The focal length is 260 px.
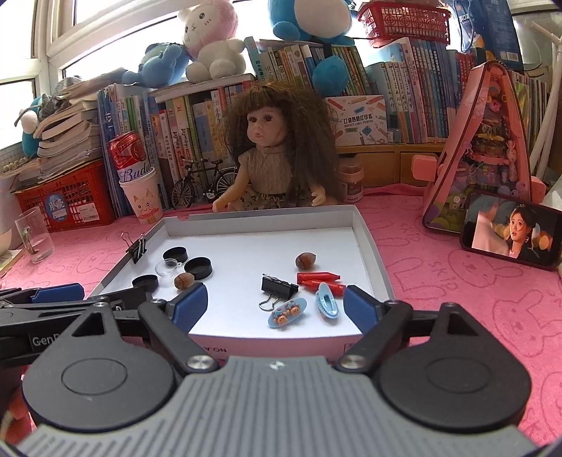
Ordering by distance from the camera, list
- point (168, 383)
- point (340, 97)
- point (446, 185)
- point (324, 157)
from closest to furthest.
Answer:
point (168, 383), point (446, 185), point (324, 157), point (340, 97)

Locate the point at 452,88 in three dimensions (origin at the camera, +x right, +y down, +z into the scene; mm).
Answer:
(388, -302, 430)

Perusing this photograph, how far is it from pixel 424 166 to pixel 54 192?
80.0cm

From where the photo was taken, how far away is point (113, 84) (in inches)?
16.22

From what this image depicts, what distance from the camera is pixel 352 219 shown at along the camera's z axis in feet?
1.20

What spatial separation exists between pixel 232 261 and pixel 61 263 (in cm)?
35.4

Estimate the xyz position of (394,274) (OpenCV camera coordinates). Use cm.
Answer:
(13.1, 5.6, 27.0)

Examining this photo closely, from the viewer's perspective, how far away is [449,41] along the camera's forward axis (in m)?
0.39

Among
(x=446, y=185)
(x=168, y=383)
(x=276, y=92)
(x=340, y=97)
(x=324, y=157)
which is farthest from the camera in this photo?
(x=340, y=97)

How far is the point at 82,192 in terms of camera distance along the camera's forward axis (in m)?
0.49

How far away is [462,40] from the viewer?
0.40 m

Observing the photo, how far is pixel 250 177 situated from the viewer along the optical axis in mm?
437

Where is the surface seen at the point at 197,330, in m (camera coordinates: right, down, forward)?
(-0.077, 0.101, 0.226)

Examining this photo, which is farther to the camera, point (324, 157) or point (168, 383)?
point (324, 157)

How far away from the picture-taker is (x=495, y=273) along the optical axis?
230mm

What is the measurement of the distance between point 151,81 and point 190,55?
11.8 cm

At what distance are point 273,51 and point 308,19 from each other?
10.2 cm

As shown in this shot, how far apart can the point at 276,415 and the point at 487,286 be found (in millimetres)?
294

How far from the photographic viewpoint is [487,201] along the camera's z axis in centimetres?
25.8

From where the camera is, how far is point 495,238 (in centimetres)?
25.3

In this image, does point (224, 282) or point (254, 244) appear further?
point (254, 244)

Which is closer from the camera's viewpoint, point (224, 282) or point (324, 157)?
point (224, 282)

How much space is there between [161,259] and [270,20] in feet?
1.66
